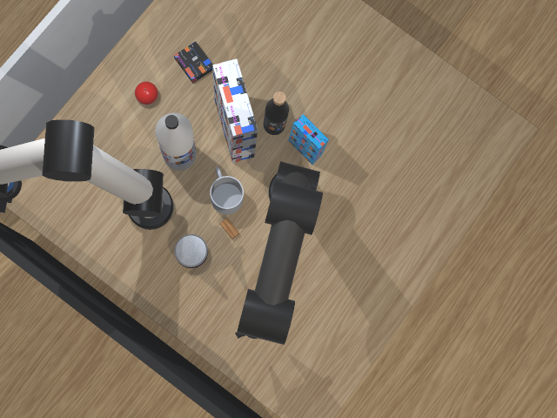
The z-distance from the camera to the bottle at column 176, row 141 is 1.87 m.
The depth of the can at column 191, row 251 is 2.05 m.
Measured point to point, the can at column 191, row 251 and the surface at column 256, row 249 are 0.17 m apart.
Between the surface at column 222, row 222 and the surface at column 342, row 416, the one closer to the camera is the surface at column 222, row 222.
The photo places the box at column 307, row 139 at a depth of 2.00 m.
